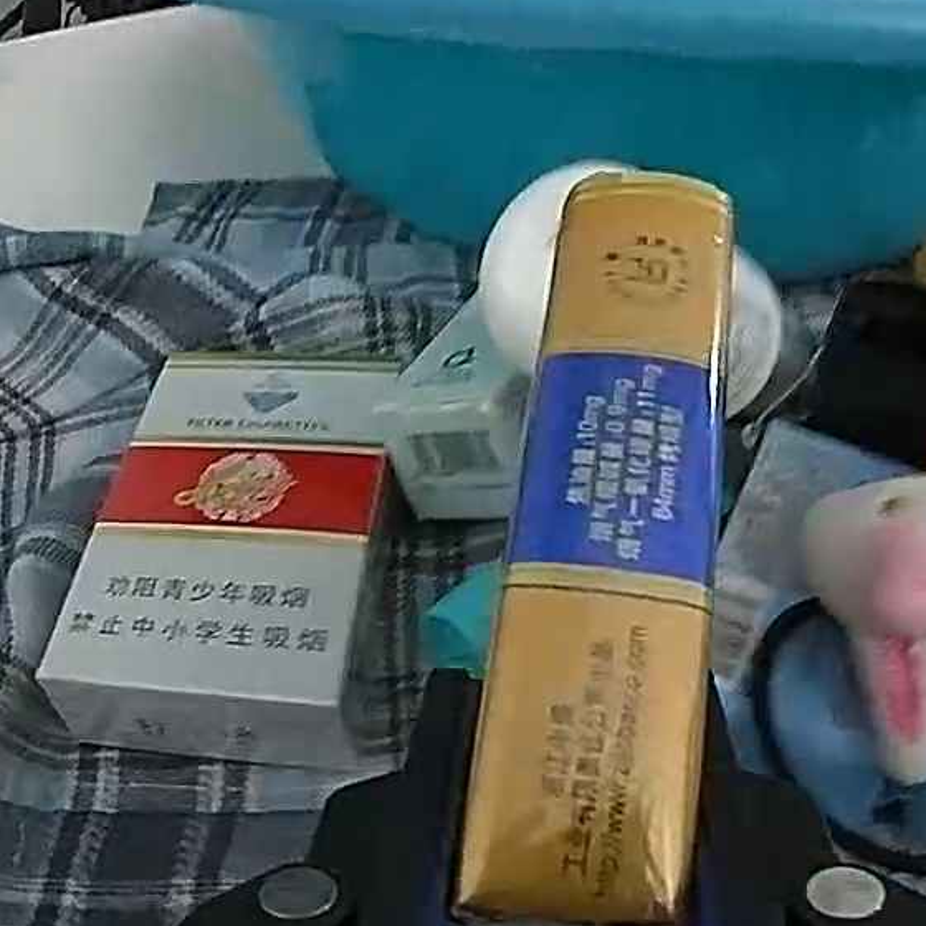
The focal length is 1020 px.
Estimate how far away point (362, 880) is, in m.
0.08
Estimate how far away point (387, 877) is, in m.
0.08
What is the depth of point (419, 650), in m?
0.18
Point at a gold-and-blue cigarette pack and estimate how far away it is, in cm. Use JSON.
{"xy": [591, 718], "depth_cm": 9.0}
